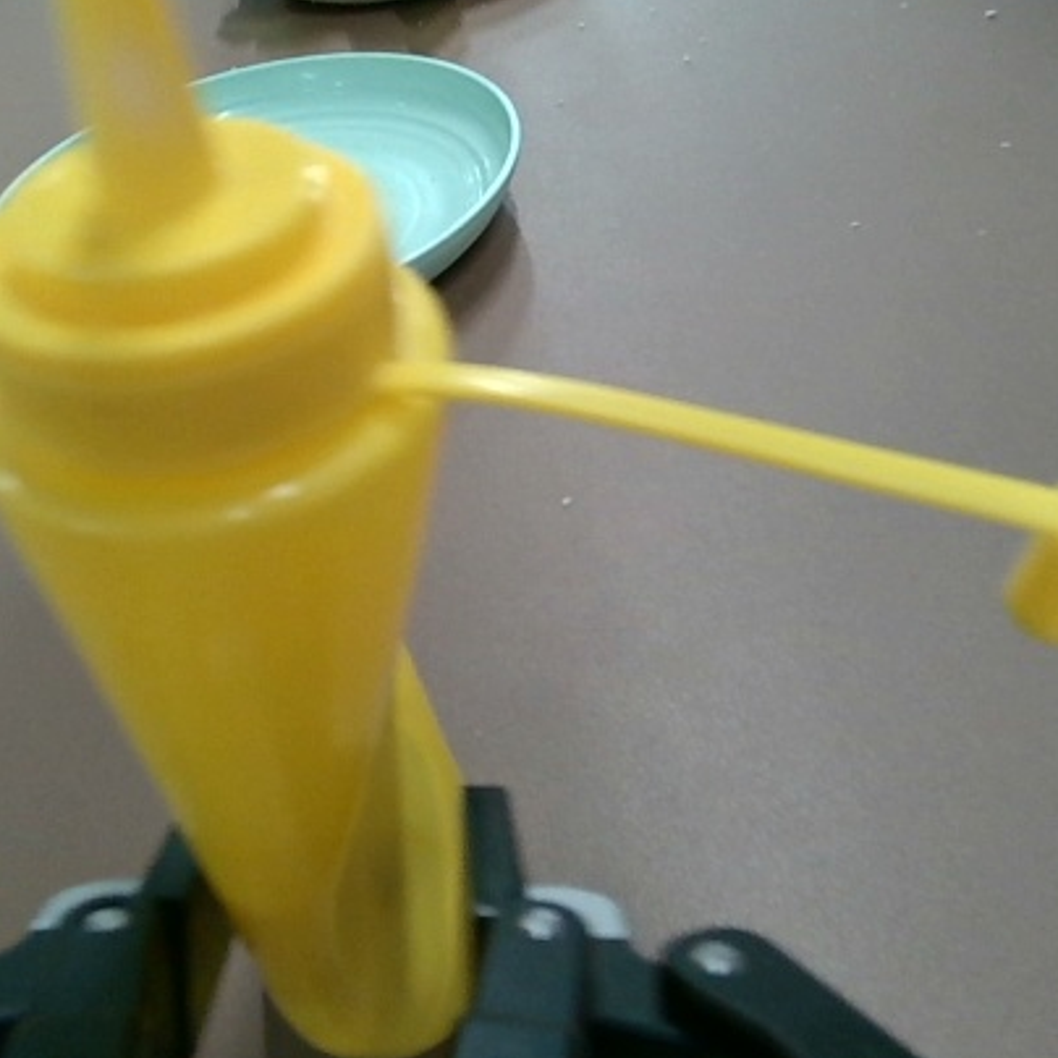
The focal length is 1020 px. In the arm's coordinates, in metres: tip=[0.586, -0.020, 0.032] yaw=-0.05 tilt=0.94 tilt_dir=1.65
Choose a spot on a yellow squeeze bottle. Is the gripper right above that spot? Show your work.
Yellow squeeze bottle: at (187, 305)
Where the gripper would land: (396, 927)
Offset right in the picture ≈ 0.015 m (measured in the arm's xy plane; from this camera angle, the point appears left of the landing spot)
Offset up in the picture ≈ -0.018 m (measured in the arm's xy plane; from this camera angle, the point appears above the landing spot)
Picture right, in the arm's axes = (cos(yaw), sin(yaw)) = (cos(-0.05), sin(-0.05)) = (0.999, -0.050)
Picture up, in the arm's axes = (-sin(yaw), cos(yaw)) = (0.050, 0.999)
Move = offset right · picture right + offset up · picture up = 0.015 · (0.999, -0.050) + (-0.018) · (0.050, 0.999) = (0.014, -0.019) m
Target = tip + move = (0.586, -0.020) + (0.014, -0.019) = (0.600, -0.039) m
Distance to move = √(0.014² + (-0.019)²) = 0.024 m
Lined up (within 0.02 m)? 0.024 ≥ 0.02, so no
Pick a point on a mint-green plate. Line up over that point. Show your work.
Mint-green plate: at (420, 121)
Where the gripper would land: (396, 927)
Offset right in the picture ≈ 0.011 m
Offset up in the picture ≈ 0.310 m
Picture right, in the arm's axes = (cos(yaw), sin(yaw)) = (cos(-0.05), sin(-0.05)) = (0.999, -0.050)
Picture up, in the arm's axes = (-sin(yaw), cos(yaw)) = (0.050, 0.999)
Move = offset right · picture right + offset up · picture up = 0.011 · (0.999, -0.050) + 0.310 · (0.050, 0.999) = (0.026, 0.309) m
Target = tip + move = (0.586, -0.020) + (0.026, 0.309) = (0.612, 0.289) m
Distance to move = √(0.026² + 0.309²) = 0.310 m
Already lined up (within 0.02 m)? 0.310 ≥ 0.02, so no
